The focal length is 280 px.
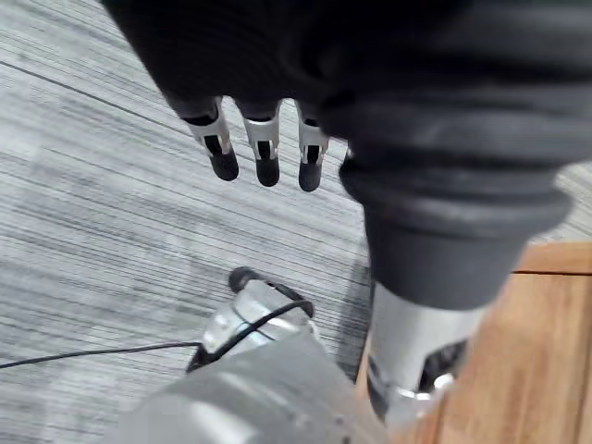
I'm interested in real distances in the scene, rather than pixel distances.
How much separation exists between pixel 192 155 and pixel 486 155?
0.562 m

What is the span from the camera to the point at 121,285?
490mm

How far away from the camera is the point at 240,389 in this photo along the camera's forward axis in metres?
0.136

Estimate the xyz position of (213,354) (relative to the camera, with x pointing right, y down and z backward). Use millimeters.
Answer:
(-82, 114, -256)

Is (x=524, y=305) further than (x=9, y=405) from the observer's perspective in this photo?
No

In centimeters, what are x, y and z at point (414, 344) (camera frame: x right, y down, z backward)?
(2.2, 2.2, -5.4)

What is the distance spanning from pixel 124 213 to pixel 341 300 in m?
0.458

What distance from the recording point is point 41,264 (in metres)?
0.458

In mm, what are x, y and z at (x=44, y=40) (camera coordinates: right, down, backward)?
(-450, -332, -476)

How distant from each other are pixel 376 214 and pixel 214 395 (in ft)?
0.400

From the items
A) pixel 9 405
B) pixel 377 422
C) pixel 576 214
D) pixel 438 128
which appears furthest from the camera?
pixel 576 214

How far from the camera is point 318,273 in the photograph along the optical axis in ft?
1.968

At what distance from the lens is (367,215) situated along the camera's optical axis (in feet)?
0.213

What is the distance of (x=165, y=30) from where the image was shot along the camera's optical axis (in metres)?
0.063

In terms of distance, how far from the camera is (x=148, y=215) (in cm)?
50.8

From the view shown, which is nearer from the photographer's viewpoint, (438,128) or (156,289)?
(438,128)

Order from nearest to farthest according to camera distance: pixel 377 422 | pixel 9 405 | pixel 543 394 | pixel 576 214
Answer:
pixel 377 422, pixel 543 394, pixel 9 405, pixel 576 214

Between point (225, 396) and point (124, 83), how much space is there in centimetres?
58.7

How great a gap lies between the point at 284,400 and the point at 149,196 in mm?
483

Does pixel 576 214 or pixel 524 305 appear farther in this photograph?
pixel 576 214

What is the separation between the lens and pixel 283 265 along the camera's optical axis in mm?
577

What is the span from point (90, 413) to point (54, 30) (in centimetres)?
66.6

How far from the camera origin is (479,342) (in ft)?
1.099
